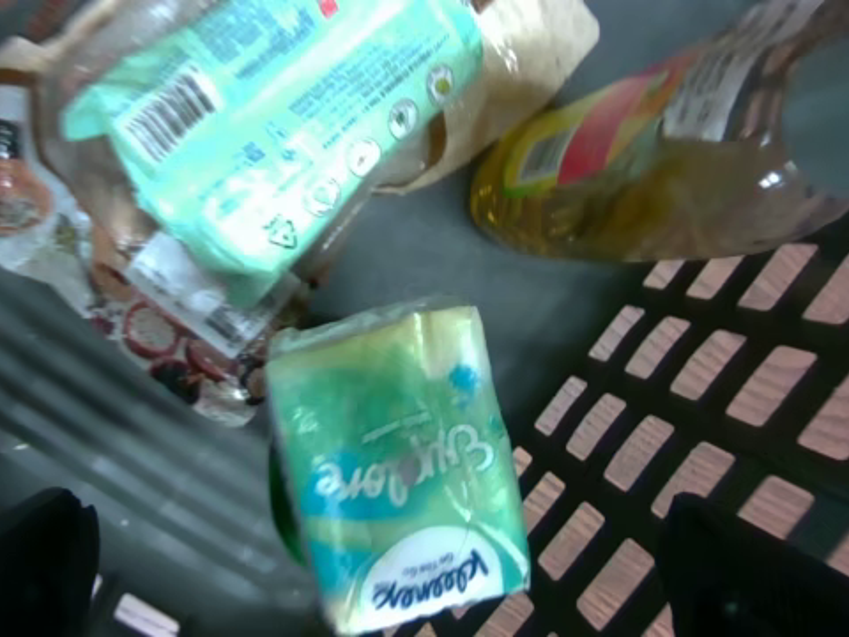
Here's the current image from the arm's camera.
Q1. After a 60 mm push forward along its pointing axis, is the end effector still shy of the green tissue pack? (Y/N)
A1. N

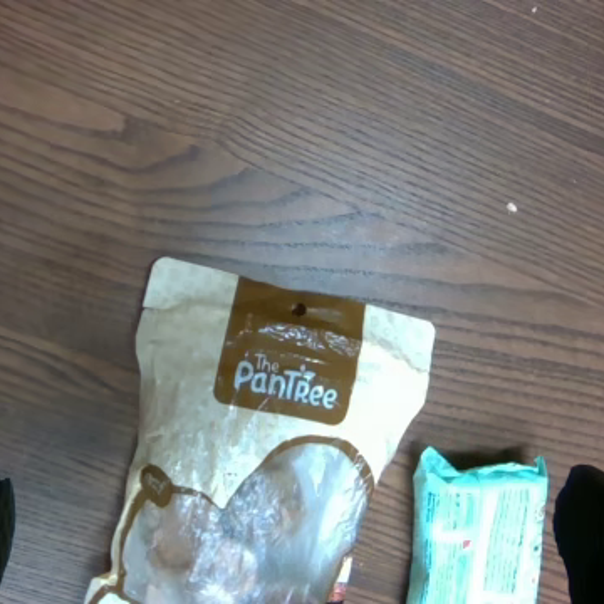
Q2. After a 240 mm push forward along its pointing axis, is the end effector still shy of the tan snack pouch? (Y/N)
A2. N

